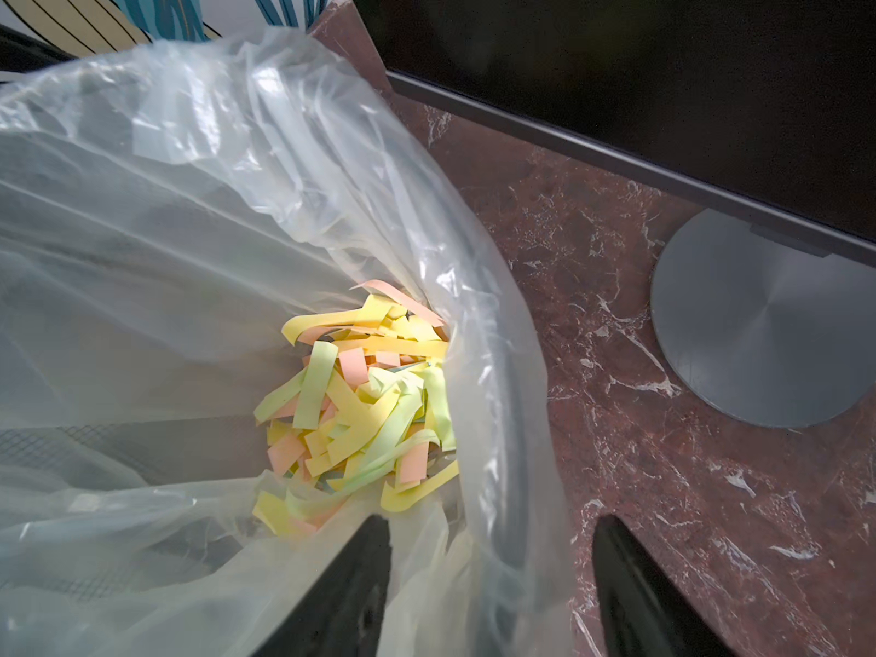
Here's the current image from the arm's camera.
How far are the pincers' tips from the pale yellow sticky note at 395,500? Roughly is fine. Answer: about 18 cm
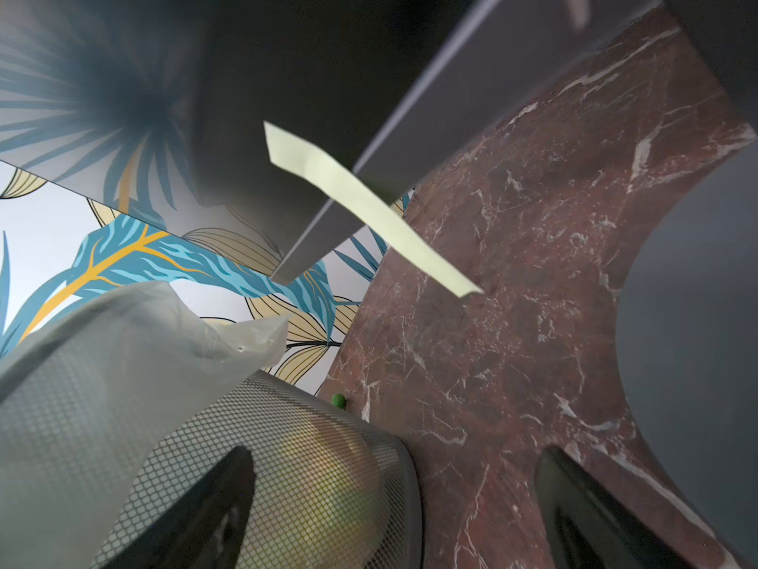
How far are the pincers' tips from the pale yellow sticky note? Roughly is fine. Answer: about 9 cm
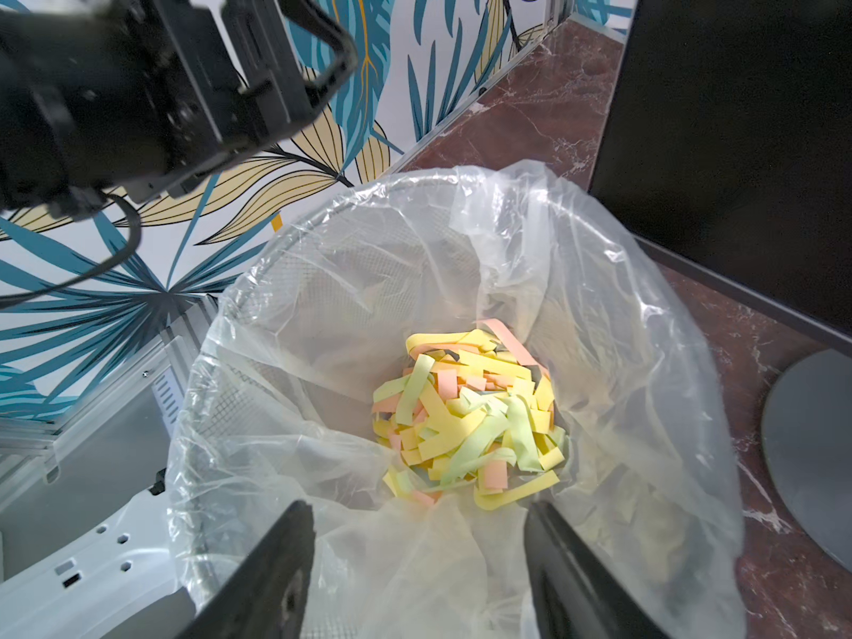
How far are the pincers' tips from the pale green sticky note at 424,362? Roughly is fine. Answer: about 27 cm
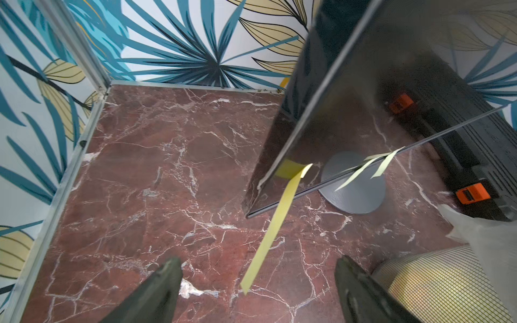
How far are the pincers' tips from the pale yellow sticky note at 286,200? Roughly is fine. Answer: about 3 cm
